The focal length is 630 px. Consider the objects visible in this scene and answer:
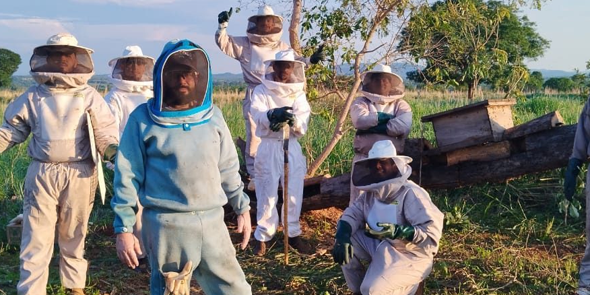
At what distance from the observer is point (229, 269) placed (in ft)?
11.5

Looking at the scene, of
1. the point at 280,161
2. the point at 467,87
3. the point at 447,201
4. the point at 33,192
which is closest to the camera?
the point at 33,192

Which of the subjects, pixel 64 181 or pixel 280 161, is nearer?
pixel 64 181

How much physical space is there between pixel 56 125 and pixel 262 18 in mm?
2723

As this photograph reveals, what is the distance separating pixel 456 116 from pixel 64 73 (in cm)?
360

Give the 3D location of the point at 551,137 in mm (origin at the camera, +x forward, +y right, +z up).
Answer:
(6058, 2460, 94)

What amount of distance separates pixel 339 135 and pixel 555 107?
7.28 metres

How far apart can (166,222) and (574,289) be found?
3555 millimetres

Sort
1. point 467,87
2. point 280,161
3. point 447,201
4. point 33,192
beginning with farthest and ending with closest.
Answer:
point 467,87
point 447,201
point 280,161
point 33,192

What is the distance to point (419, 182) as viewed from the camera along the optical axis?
6706 millimetres

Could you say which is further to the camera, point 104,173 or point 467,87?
point 467,87

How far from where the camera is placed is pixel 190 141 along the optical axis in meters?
3.38

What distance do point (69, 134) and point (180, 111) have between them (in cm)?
168

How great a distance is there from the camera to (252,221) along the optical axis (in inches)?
276

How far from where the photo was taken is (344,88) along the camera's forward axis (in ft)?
25.0

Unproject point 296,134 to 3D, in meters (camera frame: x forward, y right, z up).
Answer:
(6.17, 0.01, 0.13)

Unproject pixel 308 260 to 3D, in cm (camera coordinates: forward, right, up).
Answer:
(597, 13, -107)

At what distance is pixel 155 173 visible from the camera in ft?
11.2

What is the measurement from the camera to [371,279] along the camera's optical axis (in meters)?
4.59

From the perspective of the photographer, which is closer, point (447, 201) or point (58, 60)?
point (58, 60)

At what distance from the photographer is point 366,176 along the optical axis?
472 centimetres

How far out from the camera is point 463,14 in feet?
22.8

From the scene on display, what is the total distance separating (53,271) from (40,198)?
142cm
